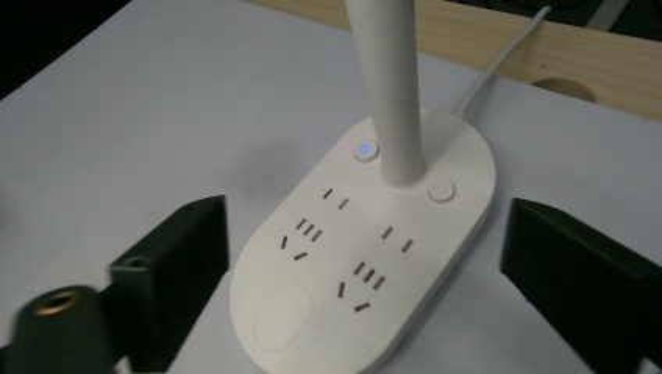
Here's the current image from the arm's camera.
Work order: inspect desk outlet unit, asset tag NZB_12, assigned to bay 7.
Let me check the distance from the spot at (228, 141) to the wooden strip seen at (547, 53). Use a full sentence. The wooden strip seen at (547, 53) lies at a distance from the spot at (228, 141) of about 274 mm.
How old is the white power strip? Can't tell from the photo
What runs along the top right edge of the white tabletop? A strip of light wood
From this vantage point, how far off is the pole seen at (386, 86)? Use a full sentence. The camera is separated from the pole seen at (386, 86) by 130 mm.
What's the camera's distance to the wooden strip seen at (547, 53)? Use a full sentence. The wooden strip seen at (547, 53) is at a depth of 276 mm.
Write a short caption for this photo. A white power strip with an upright post sits on a pale table between two dark gripper fingers.
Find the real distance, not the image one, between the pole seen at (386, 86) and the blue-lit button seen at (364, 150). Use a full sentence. From the pole seen at (386, 86) to the blue-lit button seen at (364, 150) it is 80 mm.
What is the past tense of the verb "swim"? Swam
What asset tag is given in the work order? NZB_12
